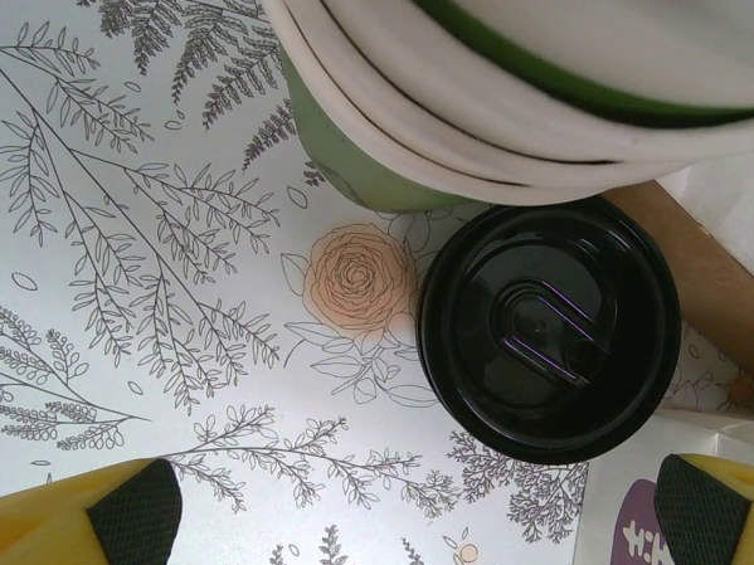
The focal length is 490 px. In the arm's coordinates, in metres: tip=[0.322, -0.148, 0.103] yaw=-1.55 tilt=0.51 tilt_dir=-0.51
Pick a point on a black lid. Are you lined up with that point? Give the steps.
Black lid: at (549, 315)
Spot straight below the gripper: (347, 391)
Error right in the picture ≈ 0.071 m
Error up in the picture ≈ 0.027 m
Picture right, in the arm's axes = (cos(yaw), sin(yaw)) = (cos(-1.55), sin(-1.55)) = (0.021, -1.000)
Picture up, in the arm's axes = (-sin(yaw), cos(yaw)) = (1.000, 0.021)
Move = error right * picture right + error up * picture up = 0.071 * (0.021, -1.000) + 0.027 * (1.000, 0.021) = (0.028, -0.070) m
Target = tip + move = (0.322, -0.148) + (0.028, -0.070) = (0.350, -0.218) m
Distance to move = sqrt(0.028^2 + (-0.070)^2) = 0.075 m
Lined up (within 0.02 m)? 0.075 >= 0.02, so no
